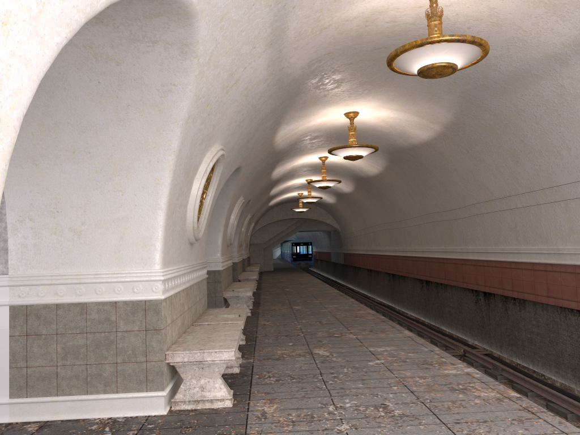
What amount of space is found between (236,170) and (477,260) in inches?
226

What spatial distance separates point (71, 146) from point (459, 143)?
750 centimetres

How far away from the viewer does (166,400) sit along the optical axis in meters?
4.40

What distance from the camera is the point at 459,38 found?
4625mm

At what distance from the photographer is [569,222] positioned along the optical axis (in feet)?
25.0

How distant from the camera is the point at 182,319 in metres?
5.33

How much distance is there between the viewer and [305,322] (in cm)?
922

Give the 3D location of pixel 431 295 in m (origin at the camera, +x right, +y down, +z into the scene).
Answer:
(4.11, 2.27, 14.54)

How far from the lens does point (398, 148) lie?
11981mm

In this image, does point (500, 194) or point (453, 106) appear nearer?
point (453, 106)

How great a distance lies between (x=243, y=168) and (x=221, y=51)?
18.0 ft

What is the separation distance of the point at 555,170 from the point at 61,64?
22.6 ft

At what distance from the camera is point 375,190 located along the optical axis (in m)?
17.1

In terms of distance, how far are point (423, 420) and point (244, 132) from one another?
460 centimetres

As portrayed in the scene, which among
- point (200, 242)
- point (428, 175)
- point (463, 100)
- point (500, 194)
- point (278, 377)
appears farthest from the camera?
point (428, 175)

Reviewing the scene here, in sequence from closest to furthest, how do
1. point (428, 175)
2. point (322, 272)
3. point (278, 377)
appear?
point (278, 377) → point (428, 175) → point (322, 272)

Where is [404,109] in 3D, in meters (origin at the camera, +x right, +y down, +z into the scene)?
(2.14, -2.02, 9.42)

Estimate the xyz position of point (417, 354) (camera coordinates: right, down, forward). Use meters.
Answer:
(1.58, 1.70, 6.22)

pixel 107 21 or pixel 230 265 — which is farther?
pixel 230 265

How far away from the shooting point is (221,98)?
4.89m

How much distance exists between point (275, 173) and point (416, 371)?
9908 millimetres

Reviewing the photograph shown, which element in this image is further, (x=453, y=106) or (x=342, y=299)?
(x=342, y=299)

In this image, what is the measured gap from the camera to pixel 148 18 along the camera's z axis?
10.4 ft
